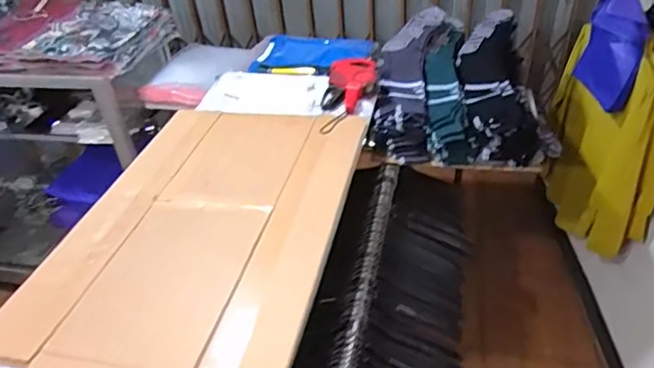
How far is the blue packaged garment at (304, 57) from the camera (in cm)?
154.0
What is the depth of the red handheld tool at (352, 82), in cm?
129.6
